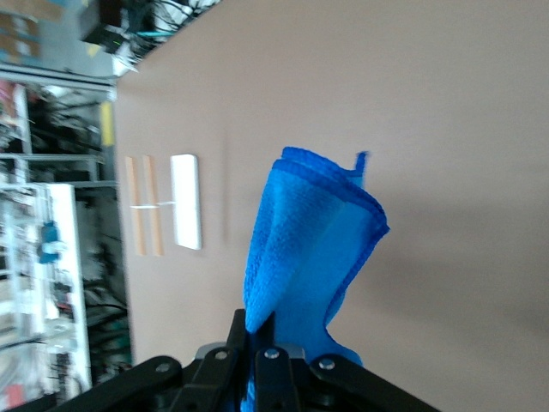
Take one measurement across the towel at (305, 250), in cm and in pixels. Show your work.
Actual size ≈ 5.3 cm
Endpoints: (251, 239), (363, 263)
Apparent size = √((363 - 251)² + (263 - 239)²) = 115 px
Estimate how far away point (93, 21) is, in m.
0.973
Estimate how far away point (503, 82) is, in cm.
34.3
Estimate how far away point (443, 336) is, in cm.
40.7
